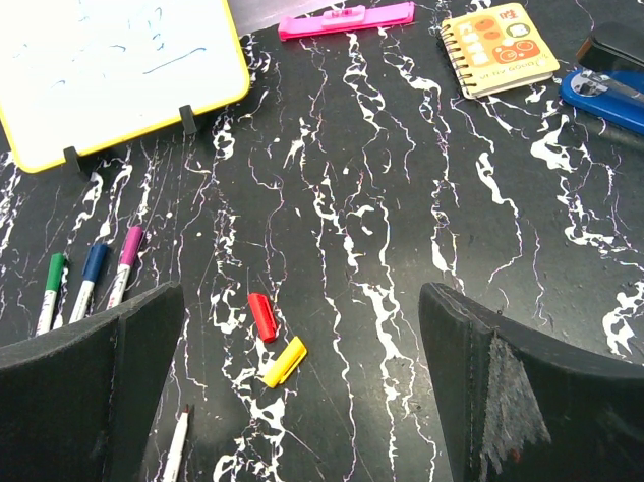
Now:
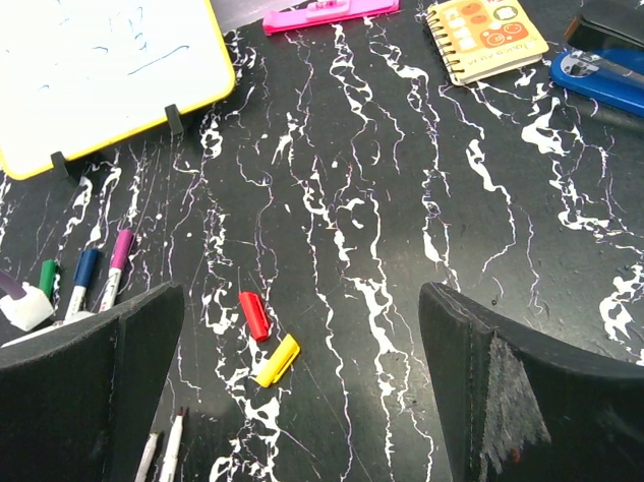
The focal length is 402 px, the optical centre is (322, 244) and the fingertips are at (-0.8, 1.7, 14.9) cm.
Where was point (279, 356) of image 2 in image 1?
[286, 358]
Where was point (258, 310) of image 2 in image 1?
[267, 311]
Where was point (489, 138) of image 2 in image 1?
[499, 152]
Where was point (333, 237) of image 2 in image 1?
[342, 242]
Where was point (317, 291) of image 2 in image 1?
[326, 295]
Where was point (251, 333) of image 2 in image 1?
[259, 333]
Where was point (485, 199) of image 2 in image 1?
[493, 212]
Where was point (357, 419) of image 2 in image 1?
[362, 422]
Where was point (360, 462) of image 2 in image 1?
[364, 464]
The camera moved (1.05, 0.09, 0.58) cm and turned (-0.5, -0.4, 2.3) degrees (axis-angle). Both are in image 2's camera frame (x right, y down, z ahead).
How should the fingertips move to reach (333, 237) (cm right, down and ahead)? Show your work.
Match in image 1: (342, 242)
Lens distortion: small
Without the rotation = (342, 242) rotated by (0.5, 0.4, -2.3) degrees = (345, 238)
Parallax in x = 345 - 333 = 12 px
Pixels from centre = 345 - 322 = 23 px
Depth = (focal length × move right - pixels from centre × move ahead) / parallax = (402 × 1.05 - 23 × 0.58) / 12 = (422.1 - 13.34) / 12 = 408.76 / 12 = 34.1 cm
Right of the camera = (x - centre x) × depth / focal length = (333 - 322) × 34.1 / 402 = 0.9 cm
Down from the camera = (y - centre y) × depth / focal length = (237 - 244) × 34.1 / 402 = -0.6 cm
Offset = (right, down, depth) - fingertips = (0.9, -0.6, 34.1) - (-0.8, 1.7, 14.9) = (1.7, -2.3, 19.2) cm
If I closed now, would that point be between the fingertips? no
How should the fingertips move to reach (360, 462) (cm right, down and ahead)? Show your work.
Match in image 1: (364, 464)
Lens distortion: small
Without the rotation = (364, 464) rotated by (0.5, 0.4, -2.3) degrees = (375, 458)
Parallax in x = 375 - 360 = 15 px
Pixels from centre = 375 - 322 = 53 px
Depth = (focal length × move right - pixels from centre × move ahead) / parallax = (402 × 1.05 - 53 × 0.58) / 15 = (422.1 - 30.74) / 15 = 391.36 / 15 = 26.1 cm
Right of the camera = (x - centre x) × depth / focal length = (360 - 322) × 26.1 / 402 = 2.5 cm
Down from the camera = (y - centre y) × depth / focal length = (462 - 244) × 26.1 / 402 = 14.2 cm
Offset = (right, down, depth) - fingertips = (2.5, 14.2, 26.1) - (-0.8, 1.7, 14.9) = (3.3, 12.5, 11.2) cm
If I closed now, would that point be between the fingertips? no
